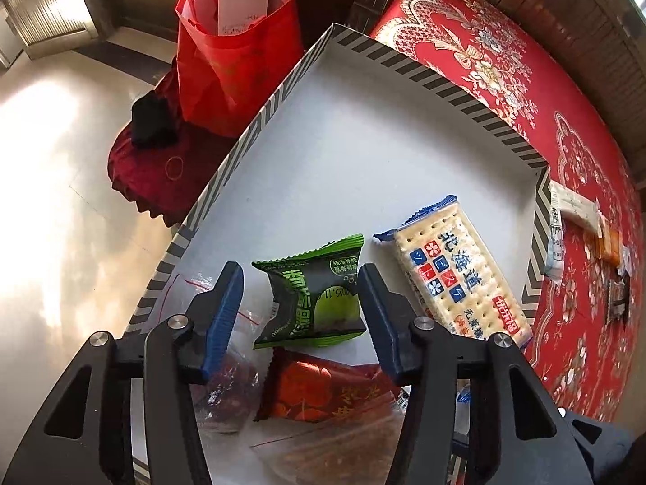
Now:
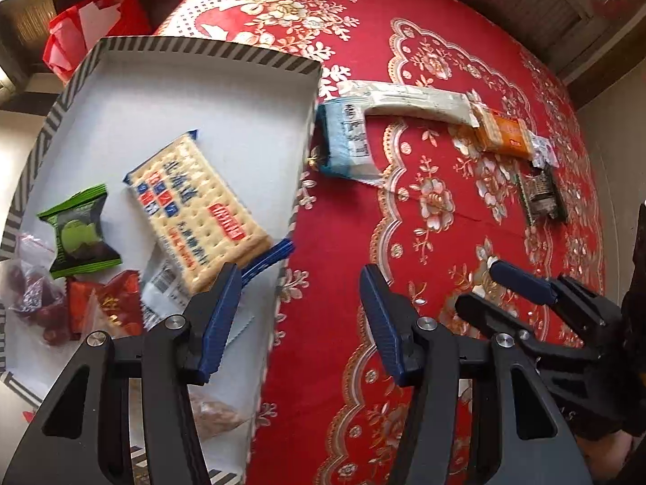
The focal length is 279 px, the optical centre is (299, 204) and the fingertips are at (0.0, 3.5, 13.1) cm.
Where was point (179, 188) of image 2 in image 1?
[463, 271]
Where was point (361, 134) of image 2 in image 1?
[560, 240]
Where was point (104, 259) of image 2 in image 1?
[344, 333]
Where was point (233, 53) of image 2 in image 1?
[487, 122]
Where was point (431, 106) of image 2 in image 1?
[585, 216]
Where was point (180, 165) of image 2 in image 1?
[460, 242]
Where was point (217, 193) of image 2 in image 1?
[497, 284]
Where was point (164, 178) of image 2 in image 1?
[444, 252]
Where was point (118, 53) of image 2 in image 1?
[349, 55]
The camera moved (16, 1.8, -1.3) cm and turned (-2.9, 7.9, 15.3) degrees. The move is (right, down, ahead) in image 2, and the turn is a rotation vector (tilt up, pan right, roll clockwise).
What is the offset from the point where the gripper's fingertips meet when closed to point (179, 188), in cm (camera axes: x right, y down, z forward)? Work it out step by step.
Same point in image 1: (463, 271)
Lens distortion: too large to triangulate
Depth by eye ≈ 16.7 cm
Right of the camera ≈ -7.7 cm
Down from the camera ≈ -1.0 cm
From the fingertips = (right, down, depth) - fingertips = (-7.7, -1.0, 16.7) - (0.0, 3.5, 13.1) = (-7.7, -4.5, 3.6) cm
Between the fingers? no
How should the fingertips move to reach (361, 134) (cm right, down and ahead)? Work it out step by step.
Same point in image 1: (560, 240)
Lens distortion: too large to triangulate
Depth by eye ≈ 20.7 cm
Right of the camera ≈ 4.8 cm
Down from the camera ≈ -5.4 cm
From the fingertips = (right, down, depth) - fingertips = (4.8, -5.4, 20.7) - (0.0, 3.5, 13.1) = (4.8, -8.9, 7.6) cm
Between the fingers? no
